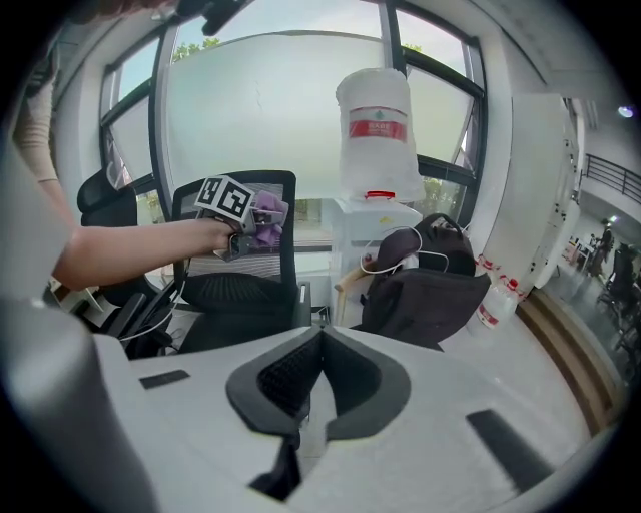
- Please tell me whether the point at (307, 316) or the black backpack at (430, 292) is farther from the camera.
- The point at (307, 316).
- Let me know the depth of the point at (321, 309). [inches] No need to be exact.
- Close to 42 in.
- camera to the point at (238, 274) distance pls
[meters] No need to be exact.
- Roughly 0.47 m.
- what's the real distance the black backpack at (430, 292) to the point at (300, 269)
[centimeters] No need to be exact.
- Estimated: 82 cm.
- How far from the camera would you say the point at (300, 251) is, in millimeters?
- Somewhere near 1200 mm.
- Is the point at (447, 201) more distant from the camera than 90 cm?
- yep
